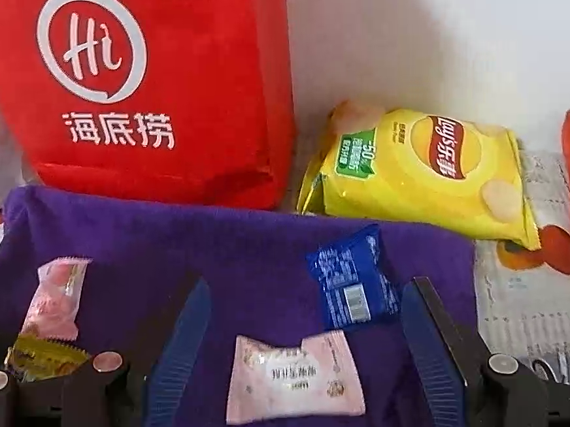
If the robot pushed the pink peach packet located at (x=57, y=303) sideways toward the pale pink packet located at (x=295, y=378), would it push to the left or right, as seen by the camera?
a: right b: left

a

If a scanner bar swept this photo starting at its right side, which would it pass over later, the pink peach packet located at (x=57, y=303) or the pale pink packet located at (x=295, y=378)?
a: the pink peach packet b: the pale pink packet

a

